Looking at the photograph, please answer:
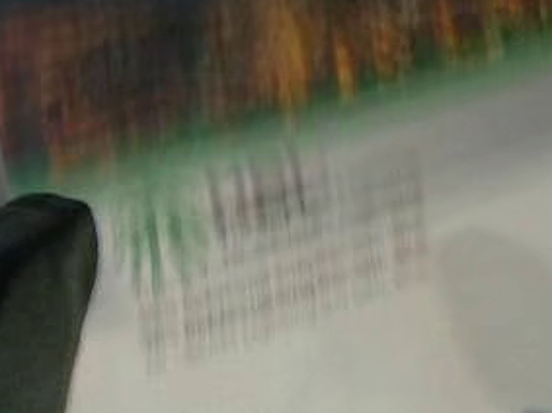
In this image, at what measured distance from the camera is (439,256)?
20.9cm

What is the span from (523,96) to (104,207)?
0.123m

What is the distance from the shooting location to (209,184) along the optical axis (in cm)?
22.0

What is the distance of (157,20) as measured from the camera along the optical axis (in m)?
0.242

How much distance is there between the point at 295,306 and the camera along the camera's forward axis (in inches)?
8.08

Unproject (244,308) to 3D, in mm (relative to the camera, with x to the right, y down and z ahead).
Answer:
(-8, 26, 206)

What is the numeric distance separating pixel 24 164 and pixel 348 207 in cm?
9.1

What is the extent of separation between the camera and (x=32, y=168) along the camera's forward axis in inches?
8.77

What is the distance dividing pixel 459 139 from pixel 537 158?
0.87 inches

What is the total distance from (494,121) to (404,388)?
0.080m

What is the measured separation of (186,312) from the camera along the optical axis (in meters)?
0.206

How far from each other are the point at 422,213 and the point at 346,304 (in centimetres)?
3.3

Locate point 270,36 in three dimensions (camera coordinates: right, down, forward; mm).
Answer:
(-2, -52, 237)

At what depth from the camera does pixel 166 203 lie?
218mm

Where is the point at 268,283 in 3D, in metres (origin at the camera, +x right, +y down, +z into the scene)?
(-0.002, 0.020, 0.208)

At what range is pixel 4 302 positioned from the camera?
73mm

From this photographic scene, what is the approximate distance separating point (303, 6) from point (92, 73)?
0.067 m

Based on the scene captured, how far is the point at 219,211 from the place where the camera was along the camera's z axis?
216mm
